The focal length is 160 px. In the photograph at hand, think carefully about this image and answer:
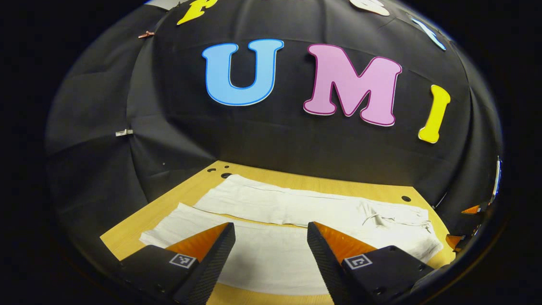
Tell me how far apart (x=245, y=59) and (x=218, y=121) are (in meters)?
0.313

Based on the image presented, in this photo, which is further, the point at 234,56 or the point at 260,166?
the point at 260,166

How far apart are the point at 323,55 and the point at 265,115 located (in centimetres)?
33.1

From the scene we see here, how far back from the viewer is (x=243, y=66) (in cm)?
47.1

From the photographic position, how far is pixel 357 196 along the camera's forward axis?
1.669 ft

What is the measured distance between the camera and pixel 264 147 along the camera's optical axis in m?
0.640

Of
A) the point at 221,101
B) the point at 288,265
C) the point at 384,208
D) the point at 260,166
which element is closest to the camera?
the point at 288,265

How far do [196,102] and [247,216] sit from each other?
0.561 m

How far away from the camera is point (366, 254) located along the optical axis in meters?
0.066

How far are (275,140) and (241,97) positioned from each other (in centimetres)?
23.0

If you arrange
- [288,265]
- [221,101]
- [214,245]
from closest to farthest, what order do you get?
1. [214,245]
2. [288,265]
3. [221,101]

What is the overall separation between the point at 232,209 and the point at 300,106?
17.64 inches

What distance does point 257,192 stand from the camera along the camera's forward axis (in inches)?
21.61

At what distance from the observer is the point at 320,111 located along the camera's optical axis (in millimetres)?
496

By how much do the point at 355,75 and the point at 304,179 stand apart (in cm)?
52.0

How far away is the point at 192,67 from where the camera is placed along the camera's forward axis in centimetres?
50.1

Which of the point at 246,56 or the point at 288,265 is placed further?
the point at 246,56

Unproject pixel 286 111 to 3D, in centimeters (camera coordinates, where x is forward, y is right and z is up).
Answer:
(53.0, 5.6, 16.6)

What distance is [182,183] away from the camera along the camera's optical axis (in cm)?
56.2

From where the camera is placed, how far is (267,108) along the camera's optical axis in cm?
54.1

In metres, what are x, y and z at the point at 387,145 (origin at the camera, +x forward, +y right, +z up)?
(0.486, 0.465, 0.033)

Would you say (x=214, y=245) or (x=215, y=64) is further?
(x=215, y=64)

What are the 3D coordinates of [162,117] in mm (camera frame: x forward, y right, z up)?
(659, -583, 217)
